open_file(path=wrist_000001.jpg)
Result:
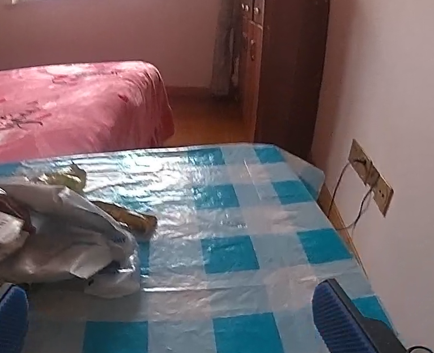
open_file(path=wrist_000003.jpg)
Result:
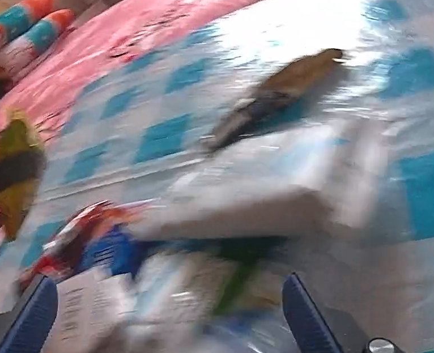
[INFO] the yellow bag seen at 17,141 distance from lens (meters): 0.22
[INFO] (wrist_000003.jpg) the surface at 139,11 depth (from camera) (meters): 1.33
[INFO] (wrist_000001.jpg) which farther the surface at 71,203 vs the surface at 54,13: surface at 54,13
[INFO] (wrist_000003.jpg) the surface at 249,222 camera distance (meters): 0.17
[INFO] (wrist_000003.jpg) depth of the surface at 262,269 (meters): 0.18
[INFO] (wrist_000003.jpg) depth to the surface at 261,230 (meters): 0.17
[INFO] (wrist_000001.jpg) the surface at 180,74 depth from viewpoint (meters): 2.69
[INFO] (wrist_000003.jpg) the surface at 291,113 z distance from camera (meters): 0.27
